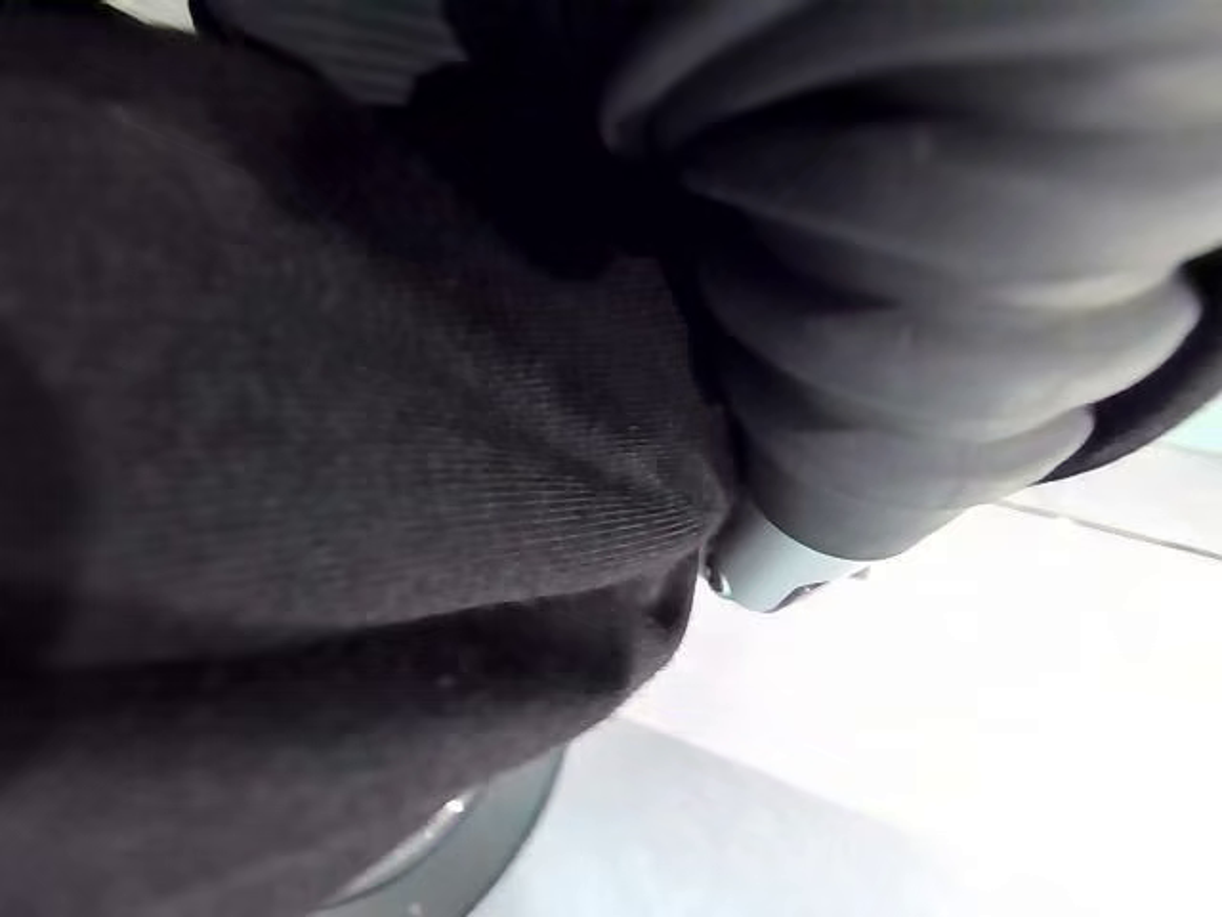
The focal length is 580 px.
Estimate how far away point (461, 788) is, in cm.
5.2
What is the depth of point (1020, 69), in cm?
3.8
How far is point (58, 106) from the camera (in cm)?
3.4
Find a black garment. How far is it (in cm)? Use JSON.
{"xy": [363, 491], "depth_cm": 4.2}
